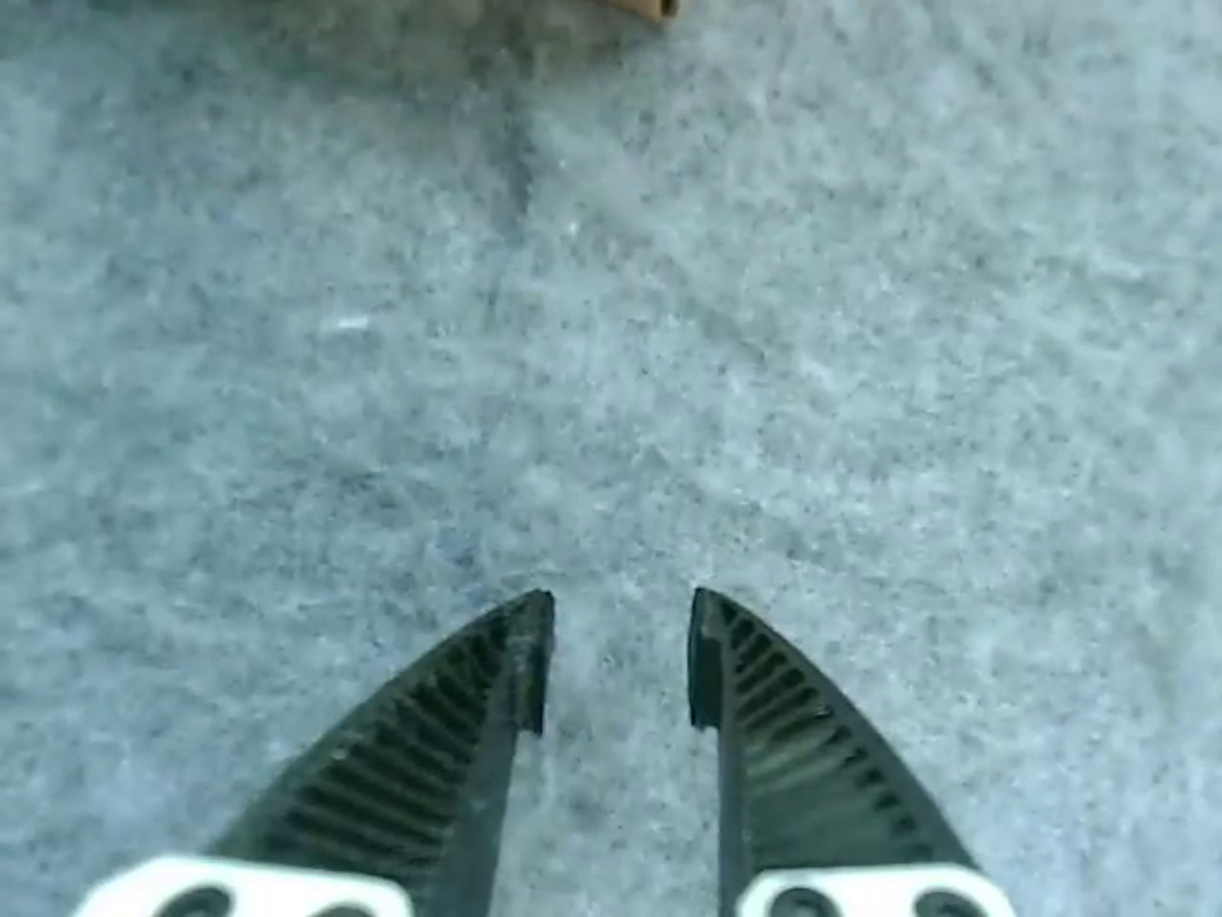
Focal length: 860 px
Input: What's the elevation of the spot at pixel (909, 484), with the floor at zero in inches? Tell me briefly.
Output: Measured up from the floor, the spot at pixel (909, 484) is at 0.0 in.
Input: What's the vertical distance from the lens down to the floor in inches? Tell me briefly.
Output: The lens's height over the floor is 5.3 in.
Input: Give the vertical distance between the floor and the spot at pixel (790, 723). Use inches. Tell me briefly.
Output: Measured up from the floor, the spot at pixel (790, 723) is at 1.4 in.
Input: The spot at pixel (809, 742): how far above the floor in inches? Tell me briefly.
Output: The spot at pixel (809, 742) is 1.5 in above the floor.
